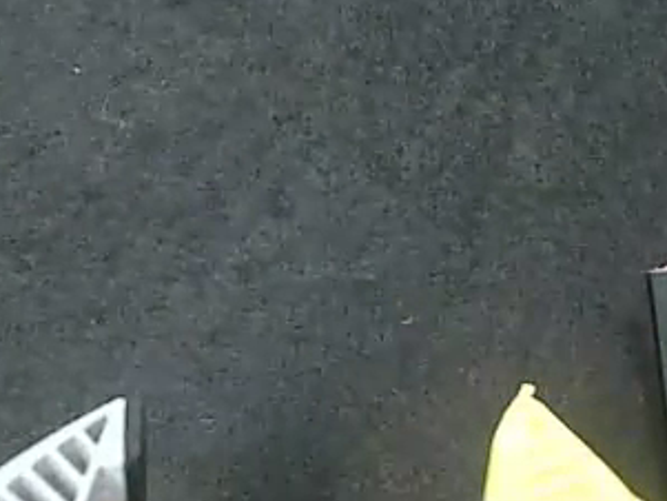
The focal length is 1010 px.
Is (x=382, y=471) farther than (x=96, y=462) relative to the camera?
Yes

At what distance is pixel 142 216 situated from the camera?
0.603 feet

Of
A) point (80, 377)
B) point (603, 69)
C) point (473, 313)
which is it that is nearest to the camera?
point (80, 377)

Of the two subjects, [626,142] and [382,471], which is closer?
[382,471]

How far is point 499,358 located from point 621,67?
0.068 meters

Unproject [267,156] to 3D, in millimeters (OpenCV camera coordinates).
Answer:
(-13, -18, 193)

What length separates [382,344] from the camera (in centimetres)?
18.9

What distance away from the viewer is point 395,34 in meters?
0.207

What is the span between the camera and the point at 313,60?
201 mm

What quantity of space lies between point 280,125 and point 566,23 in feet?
0.215

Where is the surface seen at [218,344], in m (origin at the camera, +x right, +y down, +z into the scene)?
(-0.021, 0.017, 0.181)

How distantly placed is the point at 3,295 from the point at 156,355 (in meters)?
0.029

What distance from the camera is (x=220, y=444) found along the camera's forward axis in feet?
0.578

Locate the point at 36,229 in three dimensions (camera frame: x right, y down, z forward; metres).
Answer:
(-0.054, -0.004, 0.178)

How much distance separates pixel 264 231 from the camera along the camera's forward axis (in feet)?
0.620

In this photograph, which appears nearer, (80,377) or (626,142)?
(80,377)

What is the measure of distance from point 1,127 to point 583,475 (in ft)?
0.394

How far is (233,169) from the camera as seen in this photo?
19.1 cm

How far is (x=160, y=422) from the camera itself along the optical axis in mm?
175

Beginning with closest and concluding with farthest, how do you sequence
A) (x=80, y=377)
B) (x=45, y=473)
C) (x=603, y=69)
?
(x=45, y=473) < (x=80, y=377) < (x=603, y=69)

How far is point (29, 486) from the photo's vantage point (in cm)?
10.6

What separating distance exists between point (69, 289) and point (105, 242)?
11 millimetres

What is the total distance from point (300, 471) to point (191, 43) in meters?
0.084
